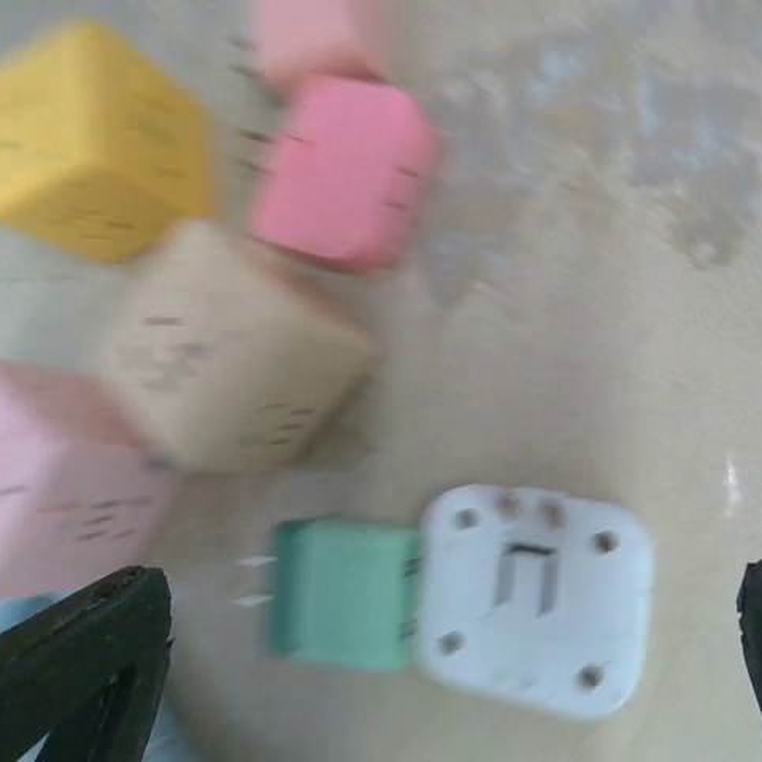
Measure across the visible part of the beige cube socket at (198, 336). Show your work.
Real span ≈ 7.0 cm
Endpoints: (134, 285), (314, 429)
Span in pixels = √((314 - 134)² + (429 - 285)²) = 231 px
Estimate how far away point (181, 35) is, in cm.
27.5
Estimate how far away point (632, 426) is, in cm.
18.4
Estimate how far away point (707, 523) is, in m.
0.173
